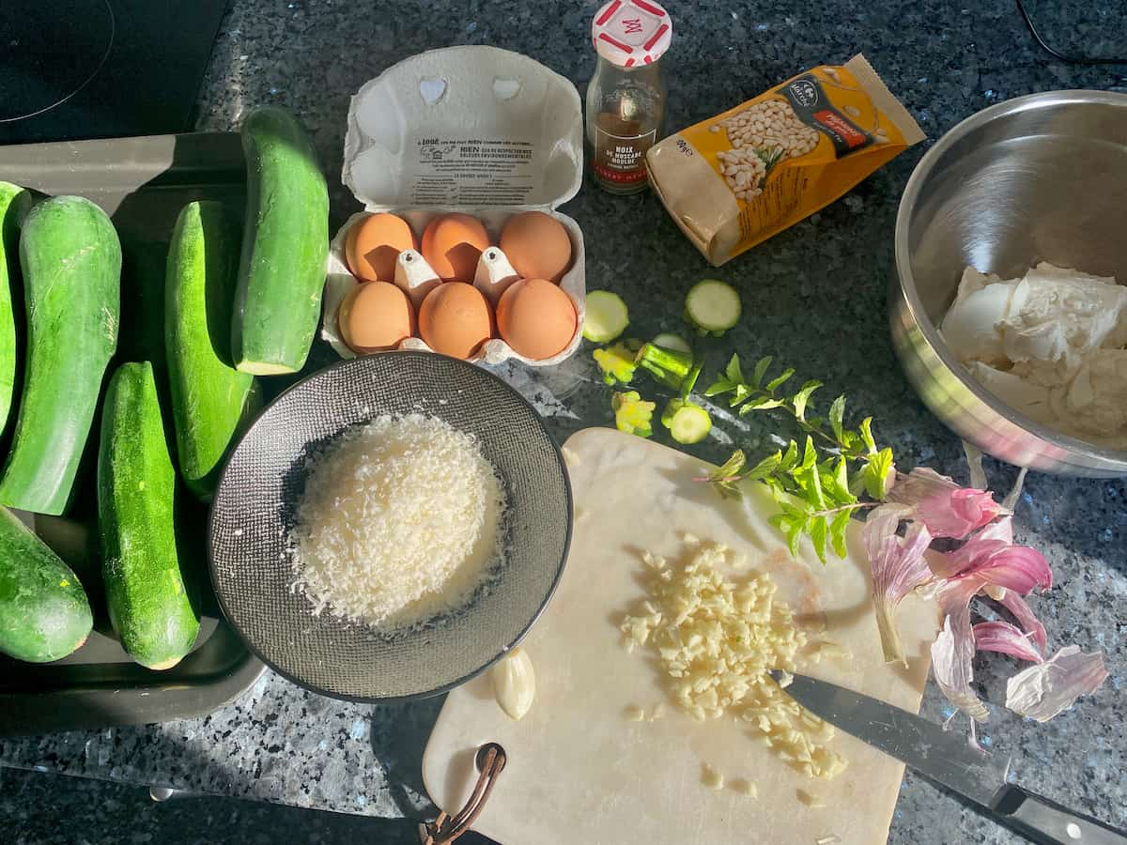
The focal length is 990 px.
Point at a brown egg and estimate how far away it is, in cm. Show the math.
Pixel: (536, 317)
Opposite edges: (509, 287), (563, 349)
Apparent size = √((563 - 509)² + (349 - 287)²) = 82 px
Physical size ≈ 4.6 cm
Depth = focal length · physical size / apparent size = 990 · 4.6 / 82 = 55.5 cm
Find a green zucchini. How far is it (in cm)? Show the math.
Pixel: (141, 524)
Opposite edges: (125, 364), (157, 668)
Apparent size = √((157 - 125)² + (668 - 364)²) = 306 px
Physical size ≈ 16.0 cm
Depth = focal length · physical size / apparent size = 990 · 16.0 / 306 = 51.8 cm
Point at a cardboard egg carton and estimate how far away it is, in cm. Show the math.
Pixel: (461, 168)
Opposite edges: (400, 345), (503, 51)
Apparent size = √((503 - 400)² + (345 - 51)²) = 312 px
Physical size ≈ 19.6 cm
Depth = focal length · physical size / apparent size = 990 · 19.6 / 312 = 62.2 cm
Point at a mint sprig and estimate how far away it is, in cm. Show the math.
Pixel: (806, 468)
Opposite edges: (729, 361), (844, 556)
Apparent size = √((844 - 729)² + (556 - 361)²) = 226 px
Physical size ≈ 12.5 cm
Depth = focal length · physical size / apparent size = 990 · 12.5 / 226 = 54.8 cm
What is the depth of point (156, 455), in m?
0.534
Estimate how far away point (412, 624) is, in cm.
51.2
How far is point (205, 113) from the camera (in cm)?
67.2
